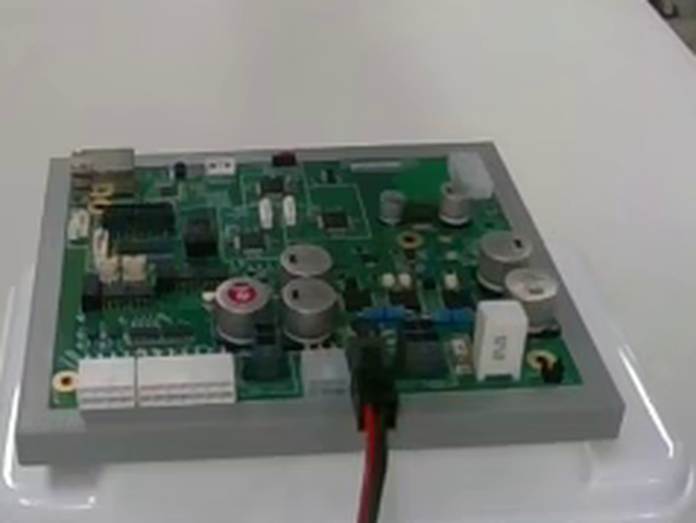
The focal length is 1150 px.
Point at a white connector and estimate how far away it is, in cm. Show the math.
Pixel: (214, 372)
Endpoints: (135, 379), (235, 379)
Span in the image = 235 - 135 = 100 px
Physical span ~ 3.2 cm
Distance = focal length * physical span / span in the image = 1150 * 3.2 / 100 = 36.8 cm
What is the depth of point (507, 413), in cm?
36.9
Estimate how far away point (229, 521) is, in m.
0.38
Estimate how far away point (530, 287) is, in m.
0.40
